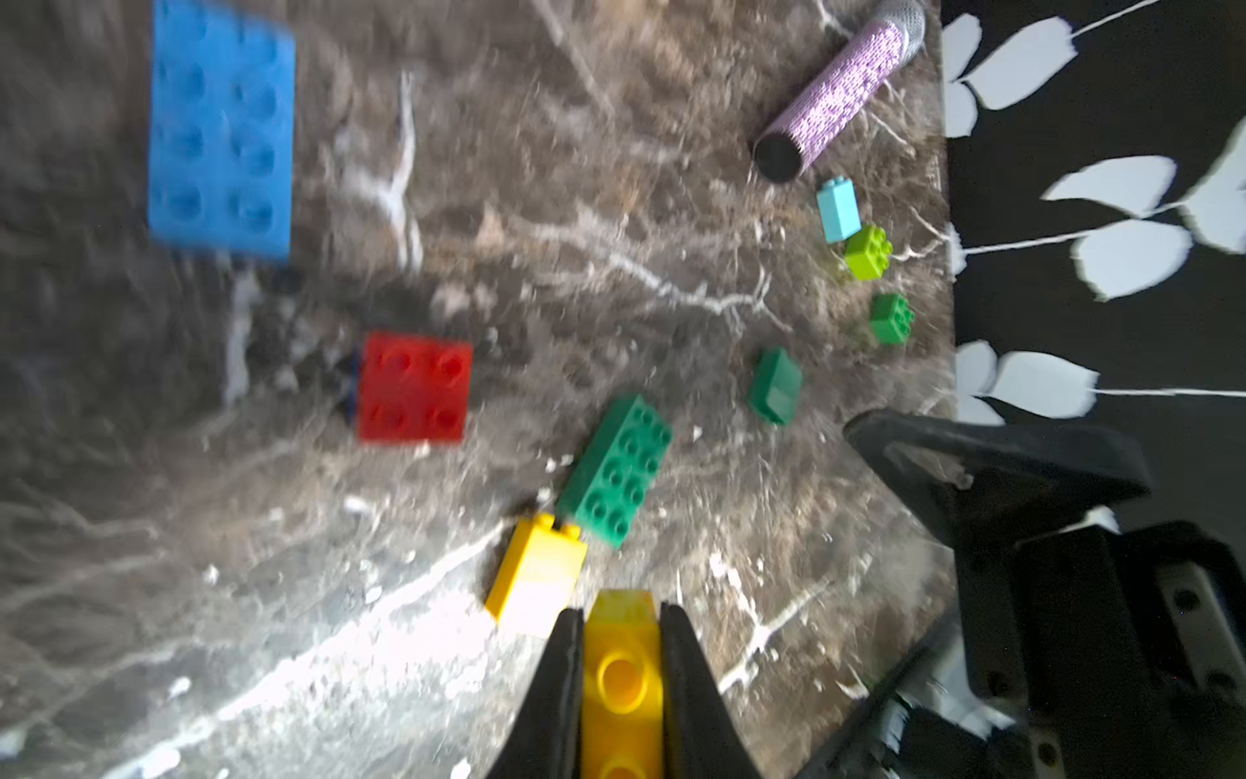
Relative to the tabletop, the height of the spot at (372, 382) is 3.7 centimetres.
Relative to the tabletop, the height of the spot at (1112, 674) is 17.2 centimetres.
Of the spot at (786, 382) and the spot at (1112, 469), the spot at (1112, 469) is higher.
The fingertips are 11.2 centimetres off the tabletop.
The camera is 18.9 centimetres above the tabletop.
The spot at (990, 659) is 14.6 centimetres above the tabletop.
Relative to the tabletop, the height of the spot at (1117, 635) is 17.3 centimetres.
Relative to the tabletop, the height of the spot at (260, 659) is 0.0 centimetres.
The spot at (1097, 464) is 17.0 centimetres above the tabletop.
